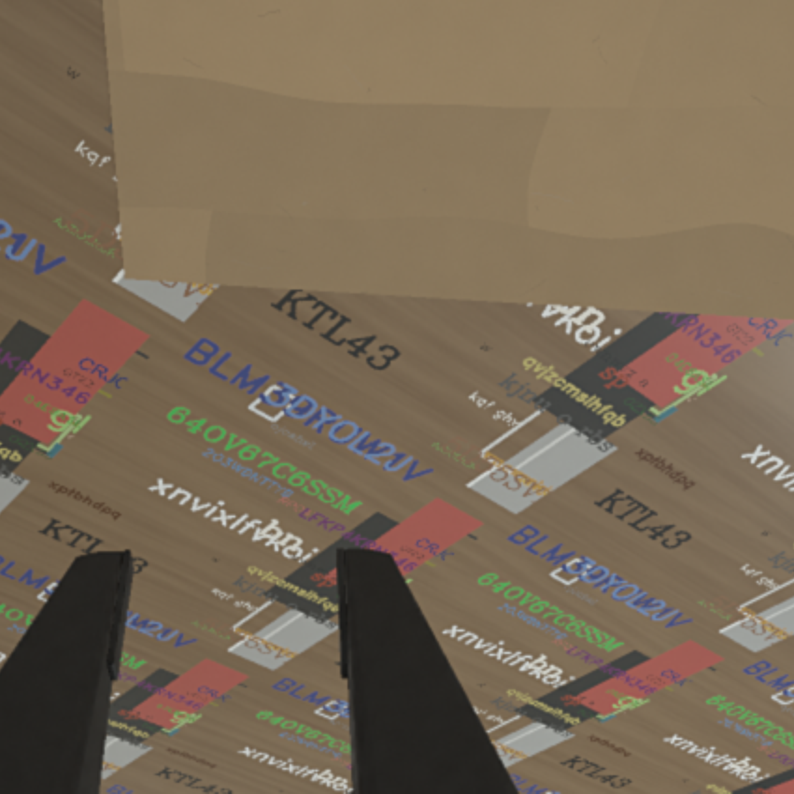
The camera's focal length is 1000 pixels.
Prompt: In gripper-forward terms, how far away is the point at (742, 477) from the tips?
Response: 20.0 cm

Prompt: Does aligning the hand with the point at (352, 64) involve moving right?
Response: yes

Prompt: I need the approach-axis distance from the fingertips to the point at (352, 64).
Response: 19.9 cm

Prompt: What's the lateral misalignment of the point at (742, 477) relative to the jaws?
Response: right: 20.7 cm

